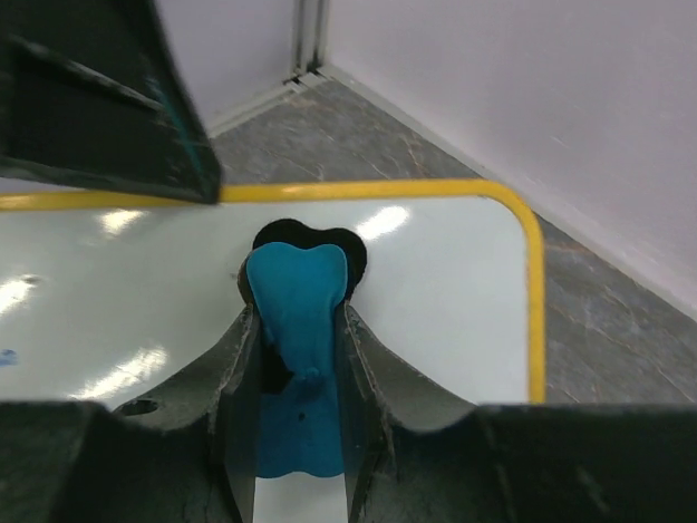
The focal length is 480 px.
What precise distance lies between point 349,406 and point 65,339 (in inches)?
4.24

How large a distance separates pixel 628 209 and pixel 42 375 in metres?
0.446

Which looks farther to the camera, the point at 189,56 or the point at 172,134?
the point at 189,56

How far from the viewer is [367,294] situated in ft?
0.556

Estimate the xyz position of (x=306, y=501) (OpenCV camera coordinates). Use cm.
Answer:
(-1.5, 8.6, 17.1)

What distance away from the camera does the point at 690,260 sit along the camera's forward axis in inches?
16.37

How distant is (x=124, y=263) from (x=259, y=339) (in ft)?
0.203

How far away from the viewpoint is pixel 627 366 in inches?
14.83

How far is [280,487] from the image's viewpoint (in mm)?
170

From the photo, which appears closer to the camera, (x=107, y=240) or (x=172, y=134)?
(x=172, y=134)

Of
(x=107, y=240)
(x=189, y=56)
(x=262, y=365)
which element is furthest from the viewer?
(x=189, y=56)

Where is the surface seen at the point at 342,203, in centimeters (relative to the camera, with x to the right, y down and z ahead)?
(-0.2, -2.0, 16.5)

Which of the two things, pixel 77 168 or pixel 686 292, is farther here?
pixel 686 292

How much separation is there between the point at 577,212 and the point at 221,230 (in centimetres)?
39.4

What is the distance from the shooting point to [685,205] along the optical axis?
0.397 metres

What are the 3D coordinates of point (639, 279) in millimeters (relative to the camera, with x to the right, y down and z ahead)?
(245, 15, 429)

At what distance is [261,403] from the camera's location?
0.128 metres

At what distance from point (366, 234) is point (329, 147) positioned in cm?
32.5

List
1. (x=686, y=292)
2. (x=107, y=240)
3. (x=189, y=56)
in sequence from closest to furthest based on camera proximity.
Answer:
(x=107, y=240), (x=686, y=292), (x=189, y=56)

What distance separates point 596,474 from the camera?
33mm

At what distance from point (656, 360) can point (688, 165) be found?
0.148 meters

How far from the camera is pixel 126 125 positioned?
0.373ft

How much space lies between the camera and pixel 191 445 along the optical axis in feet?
0.161
